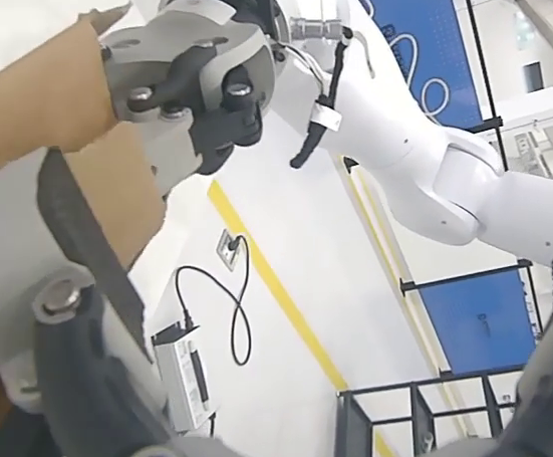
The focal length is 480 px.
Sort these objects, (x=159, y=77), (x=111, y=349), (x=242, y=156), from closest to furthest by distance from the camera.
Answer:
1. (x=111, y=349)
2. (x=159, y=77)
3. (x=242, y=156)

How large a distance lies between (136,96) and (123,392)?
0.11m

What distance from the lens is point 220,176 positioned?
1892 millimetres

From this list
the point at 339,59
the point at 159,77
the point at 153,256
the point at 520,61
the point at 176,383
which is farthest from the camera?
the point at 520,61

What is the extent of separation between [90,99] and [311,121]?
5.56 inches

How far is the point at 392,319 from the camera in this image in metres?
3.97

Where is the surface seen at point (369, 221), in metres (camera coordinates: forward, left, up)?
(3.951, -0.769, 0.056)

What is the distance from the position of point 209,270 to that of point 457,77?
2225 mm

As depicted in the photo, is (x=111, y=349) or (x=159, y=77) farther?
(x=159, y=77)

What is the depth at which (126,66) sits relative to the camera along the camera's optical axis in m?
0.18

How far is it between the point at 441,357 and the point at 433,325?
342 mm

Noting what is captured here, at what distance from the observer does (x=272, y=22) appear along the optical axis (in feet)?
0.79

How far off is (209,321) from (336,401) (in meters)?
1.16

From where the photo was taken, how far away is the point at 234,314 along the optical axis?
1.80 m

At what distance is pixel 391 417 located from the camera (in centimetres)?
287.0

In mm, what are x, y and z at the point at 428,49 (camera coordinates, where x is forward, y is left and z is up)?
(2911, -973, 1150)

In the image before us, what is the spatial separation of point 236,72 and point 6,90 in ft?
0.27

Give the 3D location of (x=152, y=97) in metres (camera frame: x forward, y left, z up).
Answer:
(0.161, 0.041, 0.043)

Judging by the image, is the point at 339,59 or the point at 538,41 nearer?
the point at 339,59

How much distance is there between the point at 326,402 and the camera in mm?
2408

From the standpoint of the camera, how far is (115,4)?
0.54 metres

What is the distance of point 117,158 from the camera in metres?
0.14

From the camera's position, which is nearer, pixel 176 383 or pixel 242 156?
pixel 176 383
